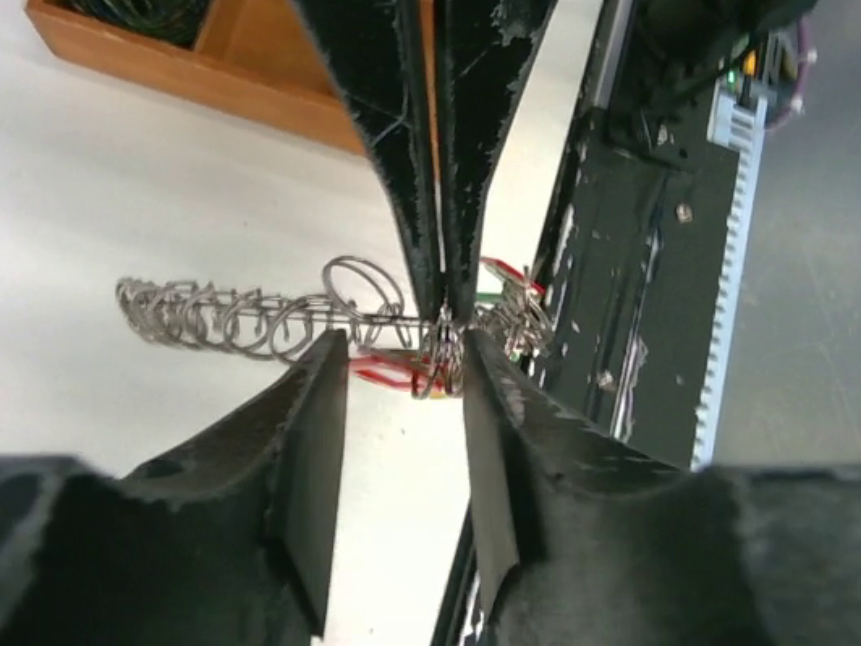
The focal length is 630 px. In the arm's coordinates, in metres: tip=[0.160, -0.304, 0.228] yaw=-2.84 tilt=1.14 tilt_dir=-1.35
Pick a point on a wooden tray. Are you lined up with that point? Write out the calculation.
Wooden tray: pixel (229, 68)
Where the gripper would land if it went straight down: (343, 389)
Error right in the picture ≈ -0.067 m
Error up in the picture ≈ 0.163 m
Picture right, in the arm's axes = (cos(yaw), sin(yaw)) = (cos(-2.84), sin(-2.84)) = (-0.955, -0.297)
Picture up, in the arm's axes = (-sin(yaw), cos(yaw)) = (0.297, -0.955)
Move = error right × picture right + error up × picture up = -0.067 × (-0.955, -0.297) + 0.163 × (0.297, -0.955) = (0.112, -0.136) m
Goal = tip + move = (0.160, -0.304) + (0.112, -0.136) = (0.272, -0.440) m
Length of the move = √(0.112² + (-0.136)²) = 0.176 m
Lined up (within 0.02 m)? 0.176 ≥ 0.02, so no
